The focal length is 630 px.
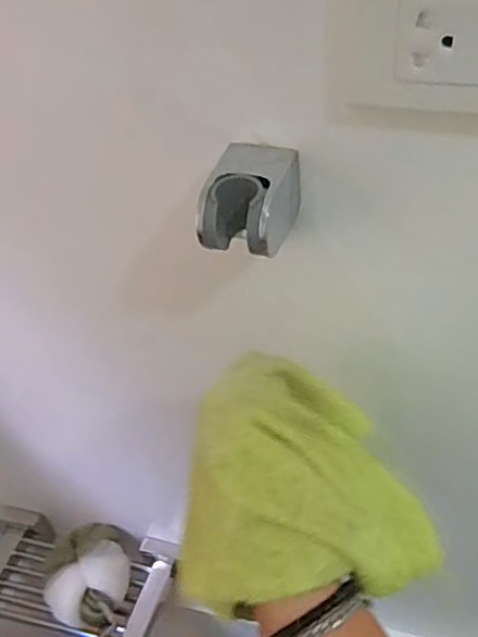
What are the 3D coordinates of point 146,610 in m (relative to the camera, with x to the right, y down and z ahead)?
(-0.108, 0.343, 0.727)

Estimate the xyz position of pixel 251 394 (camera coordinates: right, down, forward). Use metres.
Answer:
(0.007, 0.038, 0.310)

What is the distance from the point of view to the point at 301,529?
28.3 cm

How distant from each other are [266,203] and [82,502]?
57.1 centimetres

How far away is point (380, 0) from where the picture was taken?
0.29 metres

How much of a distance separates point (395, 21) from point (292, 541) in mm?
243

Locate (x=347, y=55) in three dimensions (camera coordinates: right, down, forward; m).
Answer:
(0.054, -0.127, 0.315)

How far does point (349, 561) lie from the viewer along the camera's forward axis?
0.30m

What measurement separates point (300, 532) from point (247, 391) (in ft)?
0.24

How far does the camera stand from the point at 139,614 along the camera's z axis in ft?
2.38

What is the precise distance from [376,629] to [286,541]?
0.07 metres

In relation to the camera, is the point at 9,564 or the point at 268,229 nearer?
the point at 268,229

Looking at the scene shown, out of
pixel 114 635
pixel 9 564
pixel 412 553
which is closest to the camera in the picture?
pixel 412 553

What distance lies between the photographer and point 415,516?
381mm

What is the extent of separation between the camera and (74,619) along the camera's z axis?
709mm

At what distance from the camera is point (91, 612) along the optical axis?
697mm

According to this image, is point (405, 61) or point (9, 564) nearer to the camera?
point (405, 61)

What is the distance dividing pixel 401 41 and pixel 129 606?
0.67m

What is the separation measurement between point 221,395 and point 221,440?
0.02 meters

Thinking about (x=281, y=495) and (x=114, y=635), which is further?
(x=114, y=635)

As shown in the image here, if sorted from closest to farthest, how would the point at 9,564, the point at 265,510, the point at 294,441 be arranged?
the point at 265,510, the point at 294,441, the point at 9,564

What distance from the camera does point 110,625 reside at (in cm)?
69.4

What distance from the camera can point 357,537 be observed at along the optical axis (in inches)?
12.57
